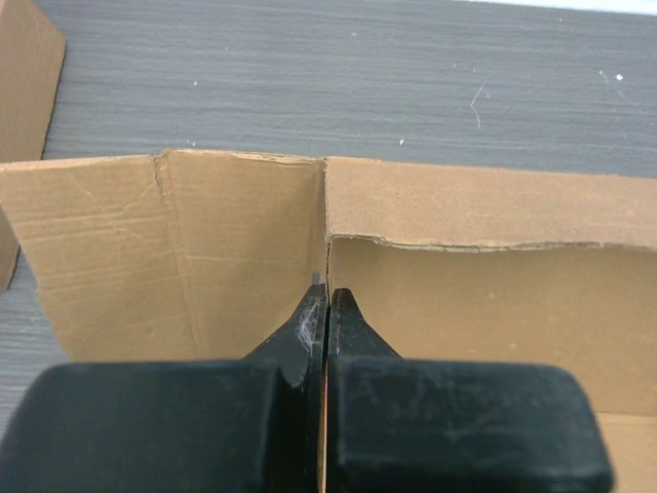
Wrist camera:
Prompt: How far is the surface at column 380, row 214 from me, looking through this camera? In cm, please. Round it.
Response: 13 cm, roughly.

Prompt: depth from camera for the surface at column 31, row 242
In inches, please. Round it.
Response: Approximately 6 in.

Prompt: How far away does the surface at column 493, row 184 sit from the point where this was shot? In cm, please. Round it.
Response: 15 cm or so.

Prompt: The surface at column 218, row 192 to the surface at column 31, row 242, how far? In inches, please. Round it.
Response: That's roughly 3 in.

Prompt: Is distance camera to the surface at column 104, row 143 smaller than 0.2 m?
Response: no

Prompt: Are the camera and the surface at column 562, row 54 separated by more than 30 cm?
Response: yes

